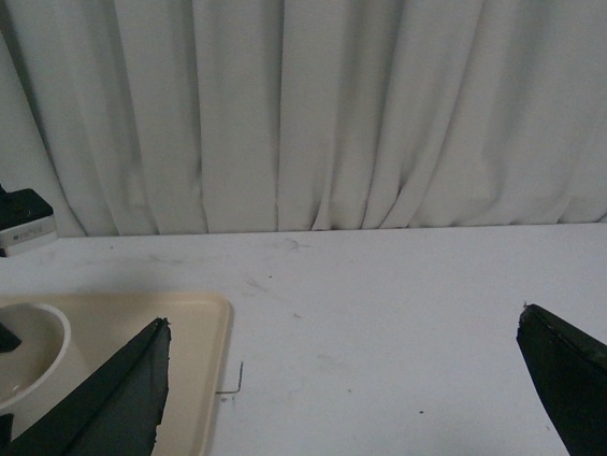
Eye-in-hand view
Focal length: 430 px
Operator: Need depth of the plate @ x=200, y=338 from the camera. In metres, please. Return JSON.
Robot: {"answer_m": 0.442}
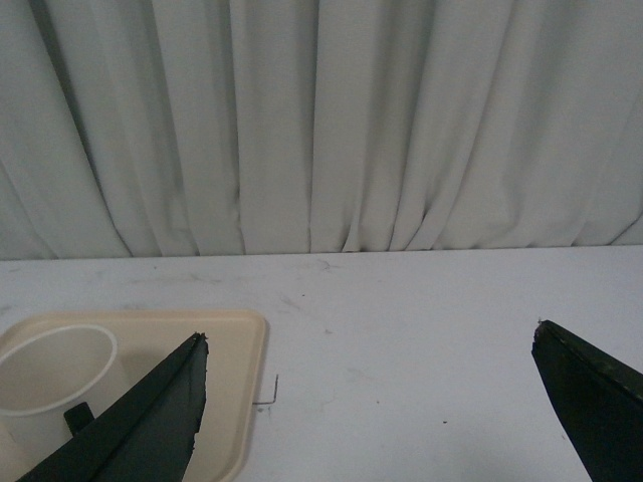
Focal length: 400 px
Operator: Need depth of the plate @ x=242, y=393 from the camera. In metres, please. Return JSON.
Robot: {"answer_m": 0.396}
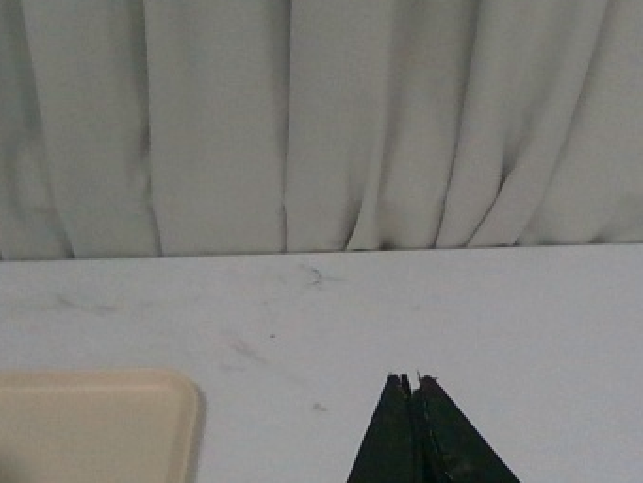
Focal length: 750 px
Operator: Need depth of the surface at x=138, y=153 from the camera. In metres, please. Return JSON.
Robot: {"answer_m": 0.538}
